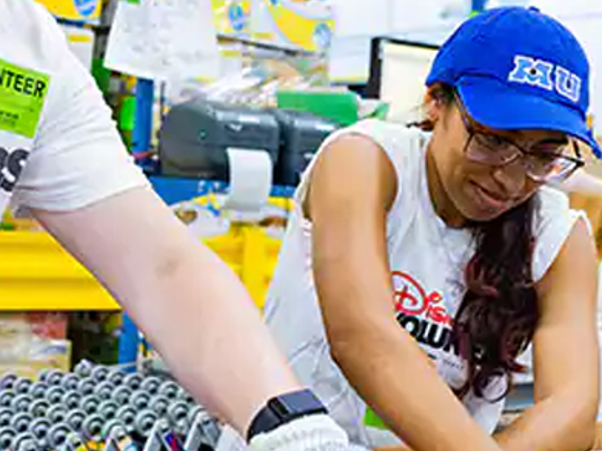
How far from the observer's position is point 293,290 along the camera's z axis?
1934 millimetres

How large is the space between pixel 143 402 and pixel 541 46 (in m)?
1.83

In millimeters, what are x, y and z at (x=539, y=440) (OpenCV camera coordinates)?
(278, 251, 1655)

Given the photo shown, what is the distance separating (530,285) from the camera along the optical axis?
74.3 inches

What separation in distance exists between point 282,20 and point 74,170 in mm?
3597

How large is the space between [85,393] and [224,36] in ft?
5.65

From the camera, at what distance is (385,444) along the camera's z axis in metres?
1.89

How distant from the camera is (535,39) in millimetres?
1666

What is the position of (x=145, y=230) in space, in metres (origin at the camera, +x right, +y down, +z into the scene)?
(-0.16, 0.00, 1.45)

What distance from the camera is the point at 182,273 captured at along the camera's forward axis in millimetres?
1424

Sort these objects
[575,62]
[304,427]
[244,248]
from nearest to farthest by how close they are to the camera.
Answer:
[304,427] < [575,62] < [244,248]

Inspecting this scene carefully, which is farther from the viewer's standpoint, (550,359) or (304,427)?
(550,359)

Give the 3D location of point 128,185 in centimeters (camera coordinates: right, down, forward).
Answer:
(-17, -4, 145)

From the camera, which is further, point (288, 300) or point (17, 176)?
point (288, 300)

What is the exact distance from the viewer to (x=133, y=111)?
185 inches

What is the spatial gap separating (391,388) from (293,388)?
355mm

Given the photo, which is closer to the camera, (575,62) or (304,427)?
(304,427)

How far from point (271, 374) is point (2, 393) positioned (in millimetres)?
2192

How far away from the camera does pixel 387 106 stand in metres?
4.71

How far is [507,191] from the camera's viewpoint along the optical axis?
176 cm

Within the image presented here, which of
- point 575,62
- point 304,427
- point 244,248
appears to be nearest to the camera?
point 304,427

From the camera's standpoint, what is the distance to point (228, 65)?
4879 mm

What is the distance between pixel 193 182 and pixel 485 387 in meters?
2.42
